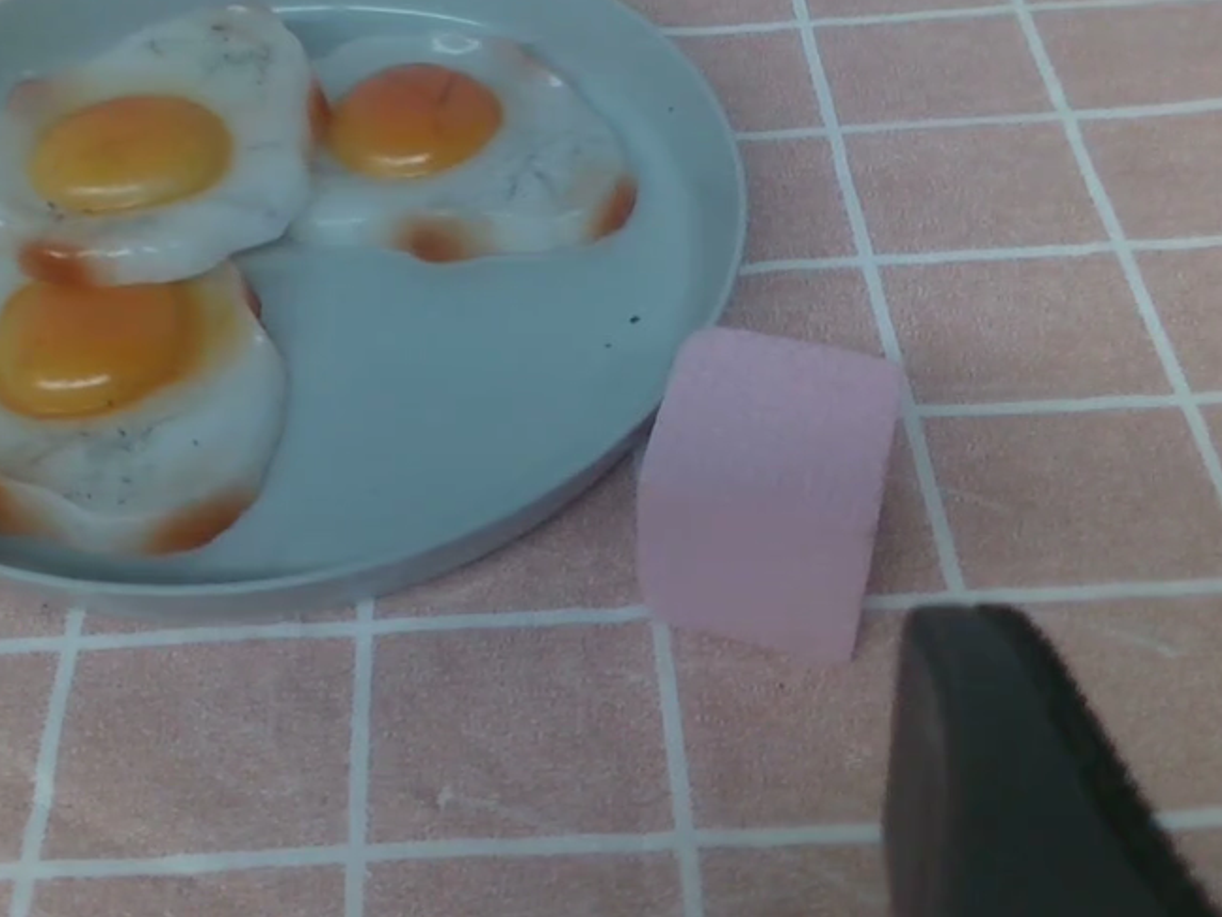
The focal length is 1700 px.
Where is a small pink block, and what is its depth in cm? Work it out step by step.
Pixel: (767, 488)
Opposite edges: (730, 639), (789, 338)
Span in pixels = √((789 − 730)² + (639 − 338)²) = 307 px
Actual span ≈ 4.8 cm
Depth = focal length × actual span / span in pixels = 1700 × 4.8 / 307 = 26.6 cm
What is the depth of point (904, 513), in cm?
28.6
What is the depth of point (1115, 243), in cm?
32.9
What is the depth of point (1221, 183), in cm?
33.9
